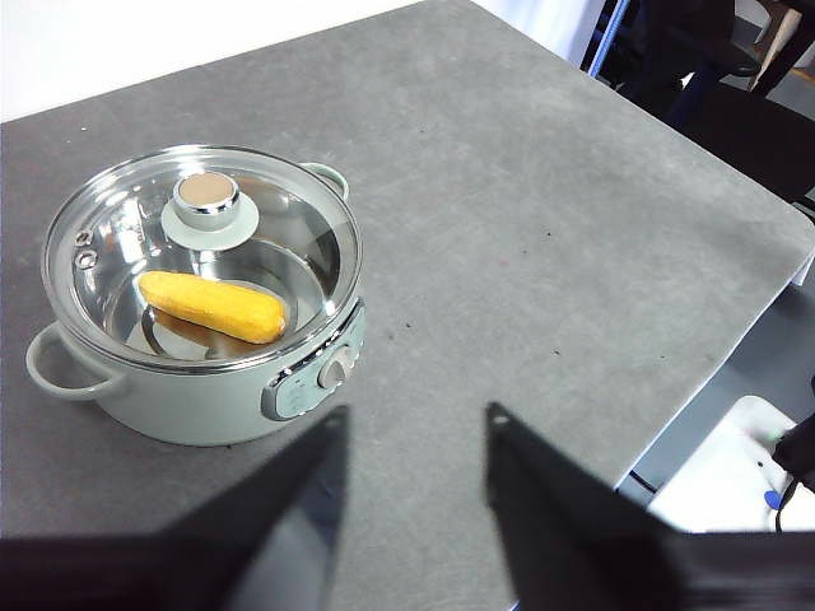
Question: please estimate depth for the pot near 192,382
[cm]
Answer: The pot near 192,382 sits about 40.3 centimeters away.

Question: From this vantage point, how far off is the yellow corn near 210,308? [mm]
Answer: The camera is 493 millimeters from the yellow corn near 210,308.

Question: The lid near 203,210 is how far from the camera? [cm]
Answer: Looks like 41.2 centimeters.

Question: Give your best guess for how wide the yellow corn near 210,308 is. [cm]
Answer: 4.3 centimeters wide.

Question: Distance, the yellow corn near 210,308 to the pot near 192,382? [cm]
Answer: Looks like 10.5 centimeters.

